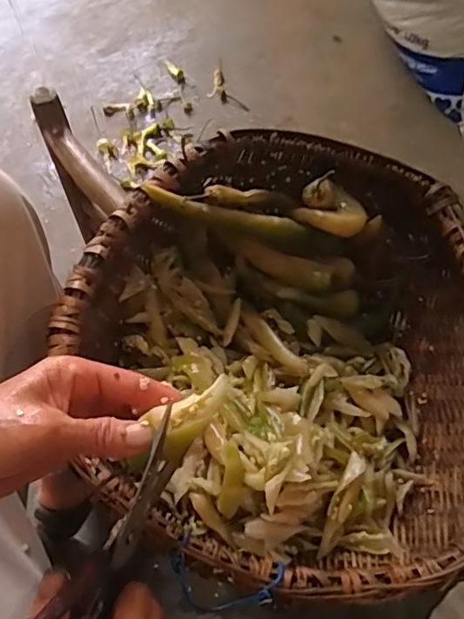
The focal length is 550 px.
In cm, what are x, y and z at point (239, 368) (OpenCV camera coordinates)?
(0.6, 5.5, 48.9)

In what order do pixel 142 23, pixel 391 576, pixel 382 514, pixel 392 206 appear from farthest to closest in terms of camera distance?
pixel 142 23 > pixel 392 206 > pixel 382 514 > pixel 391 576

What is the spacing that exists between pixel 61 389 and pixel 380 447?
0.283 m

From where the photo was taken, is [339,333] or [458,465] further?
[339,333]

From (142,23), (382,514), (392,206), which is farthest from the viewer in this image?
(142,23)

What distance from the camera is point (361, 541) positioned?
0.406 metres

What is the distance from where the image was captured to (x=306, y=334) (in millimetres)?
517

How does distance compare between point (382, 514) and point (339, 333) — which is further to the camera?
point (339, 333)

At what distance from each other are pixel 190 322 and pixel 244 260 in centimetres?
7.8

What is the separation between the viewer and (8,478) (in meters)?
0.276

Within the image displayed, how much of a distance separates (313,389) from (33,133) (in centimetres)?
84.0

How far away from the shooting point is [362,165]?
0.493 m

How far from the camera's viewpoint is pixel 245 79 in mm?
1115

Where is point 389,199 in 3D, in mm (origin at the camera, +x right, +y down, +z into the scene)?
(143, -96, 511)

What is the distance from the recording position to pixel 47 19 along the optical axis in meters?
1.145

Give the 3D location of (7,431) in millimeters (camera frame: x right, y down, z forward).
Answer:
(-112, 62, 265)

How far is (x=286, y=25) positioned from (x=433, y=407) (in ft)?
3.024

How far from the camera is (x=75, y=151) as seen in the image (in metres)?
0.647

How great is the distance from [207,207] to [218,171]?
4.8 cm

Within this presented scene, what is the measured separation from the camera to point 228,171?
505 mm

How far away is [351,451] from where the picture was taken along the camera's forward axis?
17.20 inches

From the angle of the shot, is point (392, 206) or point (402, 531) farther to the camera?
point (392, 206)

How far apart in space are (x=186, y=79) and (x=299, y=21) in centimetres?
26.2
